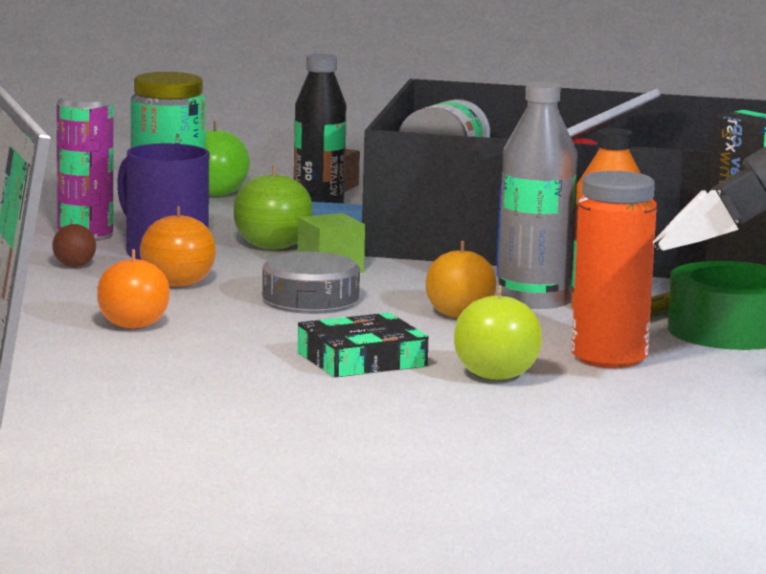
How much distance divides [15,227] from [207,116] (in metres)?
1.149

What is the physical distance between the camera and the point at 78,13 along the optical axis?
371.9cm

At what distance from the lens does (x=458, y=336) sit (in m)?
2.118

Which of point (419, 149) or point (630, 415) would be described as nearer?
point (630, 415)

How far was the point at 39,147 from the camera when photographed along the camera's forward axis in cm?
191.0

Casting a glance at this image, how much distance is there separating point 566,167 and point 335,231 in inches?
9.13

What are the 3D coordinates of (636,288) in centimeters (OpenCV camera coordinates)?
(20.4, 0.1, 215.2)

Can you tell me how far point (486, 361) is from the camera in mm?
2105

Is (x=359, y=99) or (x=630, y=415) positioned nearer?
(x=630, y=415)

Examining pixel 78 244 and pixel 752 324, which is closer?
pixel 752 324

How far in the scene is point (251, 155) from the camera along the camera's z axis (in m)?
2.890

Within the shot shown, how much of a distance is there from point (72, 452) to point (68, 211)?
1.986 feet

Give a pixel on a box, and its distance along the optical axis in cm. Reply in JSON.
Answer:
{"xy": [362, 344], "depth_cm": 212.9}

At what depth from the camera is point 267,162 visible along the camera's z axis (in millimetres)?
2861

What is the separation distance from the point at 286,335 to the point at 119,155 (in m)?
0.691

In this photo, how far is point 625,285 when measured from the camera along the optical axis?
7.046ft

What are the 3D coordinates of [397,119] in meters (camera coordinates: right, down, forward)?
(0.015, -0.165, 2.619)

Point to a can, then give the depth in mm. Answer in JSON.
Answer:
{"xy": [85, 162], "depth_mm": 2490}

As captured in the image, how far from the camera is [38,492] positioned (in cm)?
185.3
